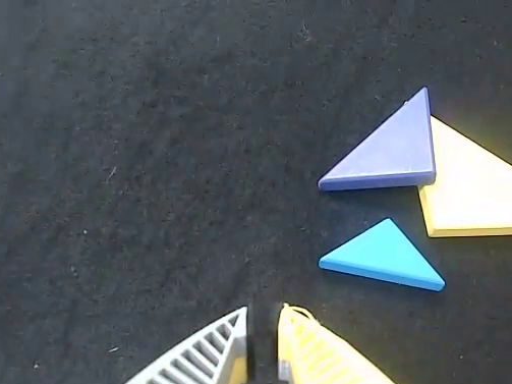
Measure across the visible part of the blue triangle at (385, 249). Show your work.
Real size: about 2.4 cm
Endpoints: (380, 279), (391, 221)
Size in the image = sqrt((391 - 380)^2 + (279 - 221)^2) = 59 px
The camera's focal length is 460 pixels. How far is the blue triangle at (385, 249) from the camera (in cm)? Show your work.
Distance = focal length * real size / size in the image = 460 * 2.4 / 59 = 18.7 cm
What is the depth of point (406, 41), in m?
0.247
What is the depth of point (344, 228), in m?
0.196
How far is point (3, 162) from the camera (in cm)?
21.2
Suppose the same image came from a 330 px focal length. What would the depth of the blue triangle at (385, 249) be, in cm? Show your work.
Distance = focal length * real size / size in the image = 330 * 2.4 / 59 = 13.4 cm
